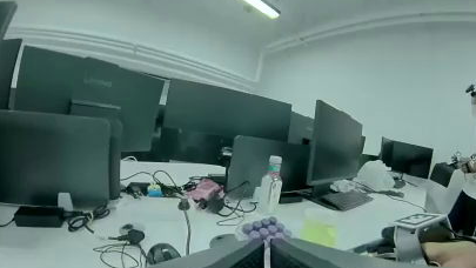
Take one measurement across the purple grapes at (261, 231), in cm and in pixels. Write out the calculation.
Real size ~ 8.0 cm
Opposite edges: (237, 238), (284, 225)
Size in the image = sqrt((284 - 237)**2 + (238 - 225)**2) = 49 px
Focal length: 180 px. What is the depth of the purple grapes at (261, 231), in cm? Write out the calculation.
Depth = focal length * real size / size in the image = 180 * 8.0 / 49 = 29.4 cm
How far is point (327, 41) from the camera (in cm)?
266.9
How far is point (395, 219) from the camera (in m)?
0.68
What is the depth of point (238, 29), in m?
3.06
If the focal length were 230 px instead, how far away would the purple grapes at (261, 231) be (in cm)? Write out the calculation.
Depth = focal length * real size / size in the image = 230 * 8.0 / 49 = 37.6 cm
